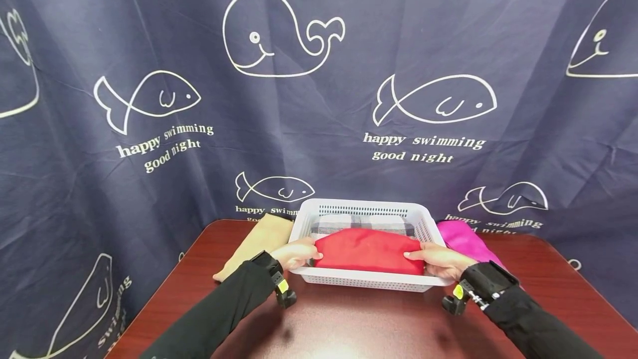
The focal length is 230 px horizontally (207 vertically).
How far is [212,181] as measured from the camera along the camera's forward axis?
0.69 metres

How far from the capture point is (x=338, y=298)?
525 millimetres

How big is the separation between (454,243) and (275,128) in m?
0.55

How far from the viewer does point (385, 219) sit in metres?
0.62

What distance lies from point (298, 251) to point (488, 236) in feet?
2.01

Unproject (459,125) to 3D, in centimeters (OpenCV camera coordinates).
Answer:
(29.1, -12.6, 49.3)

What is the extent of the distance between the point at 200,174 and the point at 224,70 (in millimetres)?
335

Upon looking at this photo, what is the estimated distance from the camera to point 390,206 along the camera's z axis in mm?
691

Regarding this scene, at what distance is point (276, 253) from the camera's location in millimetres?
411

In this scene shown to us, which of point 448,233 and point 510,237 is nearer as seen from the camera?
point 448,233

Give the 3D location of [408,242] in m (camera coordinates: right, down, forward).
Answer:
(0.186, 0.152, 0.506)

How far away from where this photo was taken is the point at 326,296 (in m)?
0.53

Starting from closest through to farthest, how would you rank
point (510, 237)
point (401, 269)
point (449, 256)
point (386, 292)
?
point (449, 256) < point (401, 269) < point (386, 292) < point (510, 237)

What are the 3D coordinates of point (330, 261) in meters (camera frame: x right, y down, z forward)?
(0.016, 0.196, 0.496)

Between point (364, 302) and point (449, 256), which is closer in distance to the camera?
point (449, 256)

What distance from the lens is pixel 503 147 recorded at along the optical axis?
507mm

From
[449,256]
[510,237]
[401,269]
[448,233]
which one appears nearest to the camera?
[449,256]

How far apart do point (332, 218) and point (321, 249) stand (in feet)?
0.42

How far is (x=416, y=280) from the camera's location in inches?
17.77

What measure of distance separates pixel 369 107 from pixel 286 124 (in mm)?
193

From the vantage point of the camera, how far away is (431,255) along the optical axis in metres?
0.44

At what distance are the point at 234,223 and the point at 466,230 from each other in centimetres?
72.2
